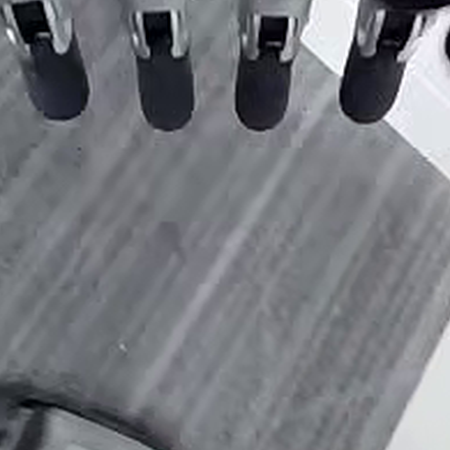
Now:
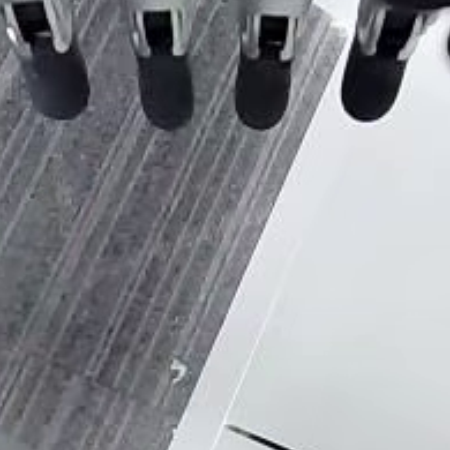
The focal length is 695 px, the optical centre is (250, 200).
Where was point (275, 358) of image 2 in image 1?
out of view
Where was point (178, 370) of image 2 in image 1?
out of view
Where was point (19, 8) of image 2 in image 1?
on the gripper
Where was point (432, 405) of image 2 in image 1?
out of view
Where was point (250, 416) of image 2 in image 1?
out of view
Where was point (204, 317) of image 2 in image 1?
out of view
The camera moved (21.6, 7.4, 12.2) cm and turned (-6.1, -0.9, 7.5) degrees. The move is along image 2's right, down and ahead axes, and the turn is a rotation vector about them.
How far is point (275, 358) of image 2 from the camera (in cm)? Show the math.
In image 1: out of view, so can't triangulate
Depth ≈ 56.0 cm
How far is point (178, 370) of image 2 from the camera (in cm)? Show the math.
In image 1: out of view, so can't triangulate
Depth ≈ 67.4 cm
